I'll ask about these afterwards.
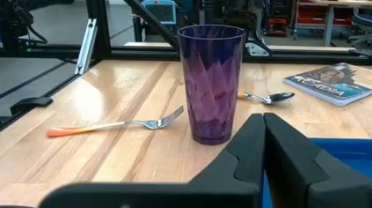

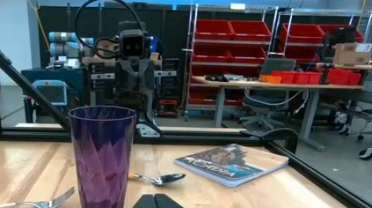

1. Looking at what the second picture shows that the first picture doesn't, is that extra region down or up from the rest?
Up
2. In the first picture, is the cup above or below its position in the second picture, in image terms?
Above
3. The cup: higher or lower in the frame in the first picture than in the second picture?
Higher
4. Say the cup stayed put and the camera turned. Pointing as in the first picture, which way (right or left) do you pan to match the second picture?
Right
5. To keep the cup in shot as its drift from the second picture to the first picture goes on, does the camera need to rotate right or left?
Right
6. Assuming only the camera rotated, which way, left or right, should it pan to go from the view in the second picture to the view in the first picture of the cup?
Left
